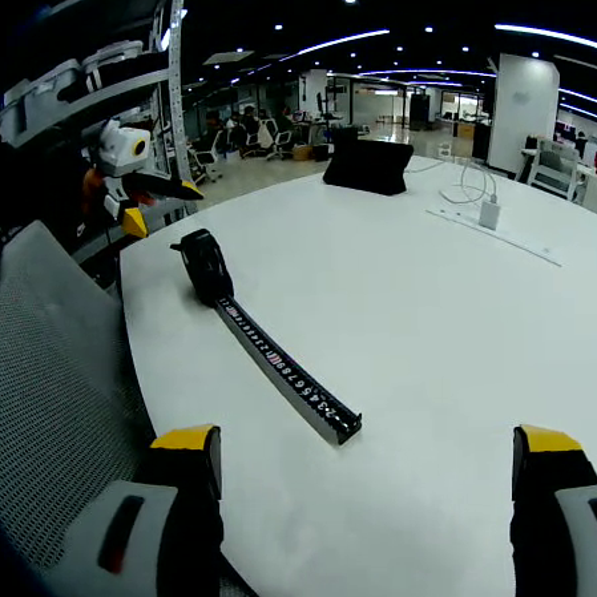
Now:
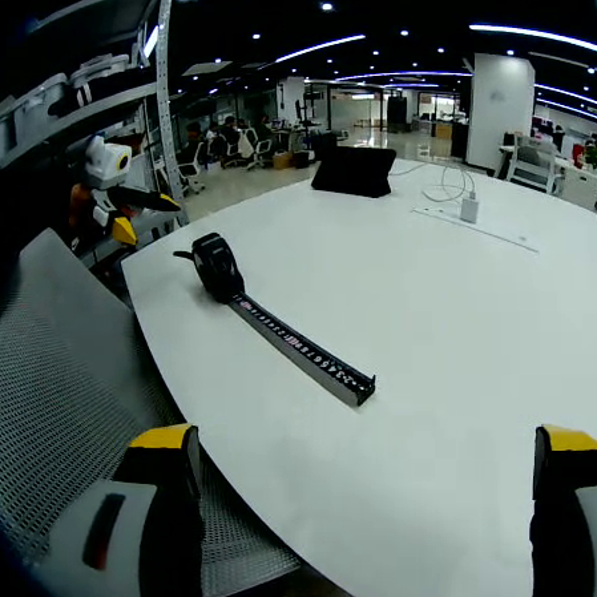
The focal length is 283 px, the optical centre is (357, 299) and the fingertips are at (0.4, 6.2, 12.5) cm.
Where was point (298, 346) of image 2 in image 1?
[280, 366]
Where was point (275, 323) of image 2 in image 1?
[259, 336]
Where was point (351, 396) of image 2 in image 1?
[332, 434]
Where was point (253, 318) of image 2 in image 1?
[237, 327]
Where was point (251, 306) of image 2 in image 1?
[237, 313]
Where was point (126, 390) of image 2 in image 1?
[109, 395]
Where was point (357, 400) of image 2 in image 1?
[338, 439]
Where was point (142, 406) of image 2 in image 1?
[121, 413]
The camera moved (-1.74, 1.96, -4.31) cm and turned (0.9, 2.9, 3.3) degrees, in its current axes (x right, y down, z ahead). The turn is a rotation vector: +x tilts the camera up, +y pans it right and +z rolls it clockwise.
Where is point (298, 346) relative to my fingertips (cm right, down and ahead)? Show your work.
Match in image 1: (280, 366)
Lens distortion: small
Without the rotation = (280, 366) rotated by (-0.9, -2.9, -3.3) degrees = (268, 377)
Disparity in y = 377 − 346 = 31 px
Pixels from centre = 377 − 299 = 78 px
Depth = (focal length × move down − pixels from centre × move ahead) ÷ disparity = (283 × 1.96 − 78 × (-4.31)) ÷ 31 = (554.68 − (-336.18)) ÷ 31 = 890.86 ÷ 31 = 28.7 cm
Right of the camera ≈ -6.2 cm
Down from the camera ≈ 4.9 cm
Offset = (right, down, depth) − fingertips = (-6.2, 4.9, 28.7) − (0.4, 6.2, 12.5) = (-6.6, -1.3, 16.2) cm
Between the fingers? no
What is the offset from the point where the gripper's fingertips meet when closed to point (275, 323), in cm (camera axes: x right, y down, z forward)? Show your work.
Match in image 1: (259, 336)
Lens distortion: small
Without the rotation = (259, 336) rotated by (-0.9, -2.9, -3.3) degrees = (245, 347)
Disparity in x = 245 − 275 = -30 px
Pixels from centre = 245 − 357 = -112 px
Depth = (focal length × move right − pixels from centre × move ahead) ÷ disparity = (283 × (-1.74) − (-112) × (-4.31)) ÷ (-30) = (-492.42 − 482.72) ÷ (-30) = -975.14 ÷ (-30) = 32.5 cm
Right of the camera ≈ -9.7 cm
Down from the camera ≈ 2.9 cm
Offset = (right, down, depth) − fingertips = (-9.7, 2.9, 32.5) − (0.4, 6.2, 12.5) = (-10.1, -3.3, 20.0) cm
Between the fingers? no
